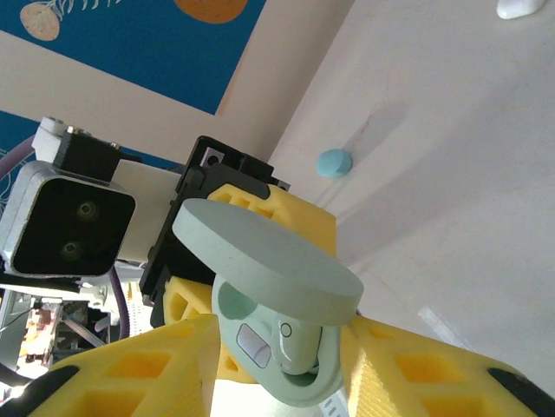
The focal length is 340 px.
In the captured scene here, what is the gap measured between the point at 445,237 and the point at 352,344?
34.8cm

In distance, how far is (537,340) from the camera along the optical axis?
29.7 centimetres

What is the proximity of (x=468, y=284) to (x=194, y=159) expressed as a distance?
0.32 metres

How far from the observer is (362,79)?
54.8 cm

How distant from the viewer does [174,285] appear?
14.8cm

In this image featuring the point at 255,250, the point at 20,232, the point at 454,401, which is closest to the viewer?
the point at 454,401

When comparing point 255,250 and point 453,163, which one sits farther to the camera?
point 453,163

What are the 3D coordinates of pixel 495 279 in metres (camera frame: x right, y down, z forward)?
(0.217, 0.070, 0.334)

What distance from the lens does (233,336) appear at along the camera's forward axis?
0.12 m

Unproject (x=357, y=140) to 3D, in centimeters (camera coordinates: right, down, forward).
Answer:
(12.7, -10.6, 52.8)

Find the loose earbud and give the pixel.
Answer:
(519,7)

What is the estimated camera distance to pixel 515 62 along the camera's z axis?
362mm

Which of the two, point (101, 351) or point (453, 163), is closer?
point (101, 351)

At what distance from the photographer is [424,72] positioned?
0.46m

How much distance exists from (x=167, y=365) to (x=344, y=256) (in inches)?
17.87

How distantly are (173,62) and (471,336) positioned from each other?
607 mm

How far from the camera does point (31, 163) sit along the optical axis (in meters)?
0.13

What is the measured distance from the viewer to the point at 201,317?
0.283 ft
